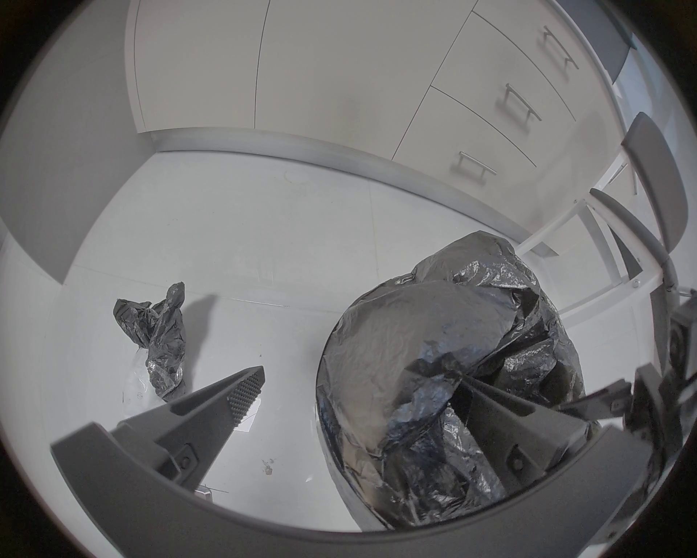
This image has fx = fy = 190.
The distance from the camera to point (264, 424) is 21.7 centimetres.
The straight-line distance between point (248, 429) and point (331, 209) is 47.7 centimetres.
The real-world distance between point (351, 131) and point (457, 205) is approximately 48.1 centimetres.
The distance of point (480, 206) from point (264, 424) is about 87.8 centimetres.
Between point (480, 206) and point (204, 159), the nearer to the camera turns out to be point (204, 159).
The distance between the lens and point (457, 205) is 63.0 centimetres.
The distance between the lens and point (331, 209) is 45.3 centimetres.
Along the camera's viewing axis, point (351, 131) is 39.4 centimetres out.
